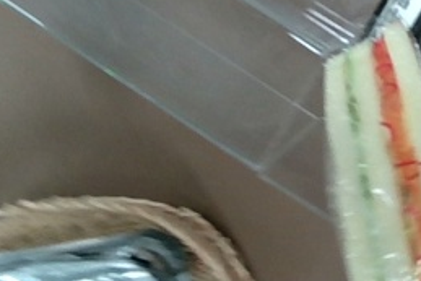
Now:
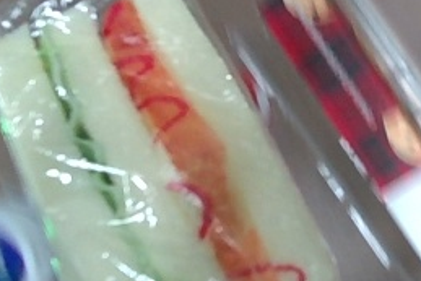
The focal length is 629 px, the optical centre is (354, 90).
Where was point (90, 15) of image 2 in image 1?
moved
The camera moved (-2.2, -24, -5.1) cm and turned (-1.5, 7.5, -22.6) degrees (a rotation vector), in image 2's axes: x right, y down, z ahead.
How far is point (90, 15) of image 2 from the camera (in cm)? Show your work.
In image 1: it moved, so can't triangulate
Estimated depth ≈ 14.5 cm
